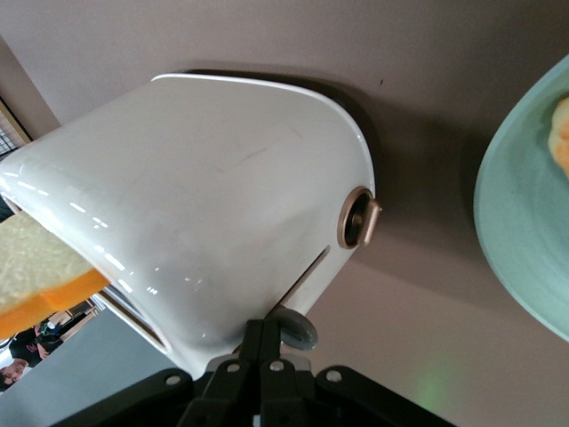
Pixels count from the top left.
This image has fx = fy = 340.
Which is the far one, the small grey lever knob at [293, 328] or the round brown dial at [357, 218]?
round brown dial

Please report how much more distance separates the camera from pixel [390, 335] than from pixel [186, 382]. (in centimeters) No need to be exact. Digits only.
25

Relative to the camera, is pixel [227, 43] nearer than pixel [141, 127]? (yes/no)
no

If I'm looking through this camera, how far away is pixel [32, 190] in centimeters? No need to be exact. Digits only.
17

